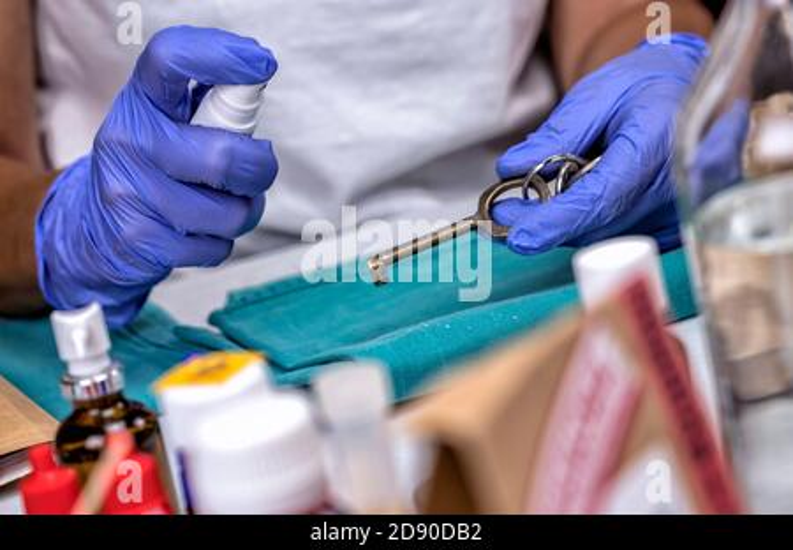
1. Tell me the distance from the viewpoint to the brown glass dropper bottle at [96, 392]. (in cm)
The distance between the lens and the brown glass dropper bottle at [96, 392] is 81.8 centimeters.
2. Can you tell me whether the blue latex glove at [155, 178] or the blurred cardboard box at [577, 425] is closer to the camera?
In this photo, of the blue latex glove at [155, 178] and the blurred cardboard box at [577, 425], the one closer to the camera is the blurred cardboard box.
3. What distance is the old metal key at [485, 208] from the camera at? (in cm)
The old metal key at [485, 208] has a depth from the camera of 108.4 centimeters.
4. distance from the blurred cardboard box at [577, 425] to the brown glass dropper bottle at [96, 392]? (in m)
Between the blurred cardboard box at [577, 425] and the brown glass dropper bottle at [96, 392], the distance is 0.215 meters.
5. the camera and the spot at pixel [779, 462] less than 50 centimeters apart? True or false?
false
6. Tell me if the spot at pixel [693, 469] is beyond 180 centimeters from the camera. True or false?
false
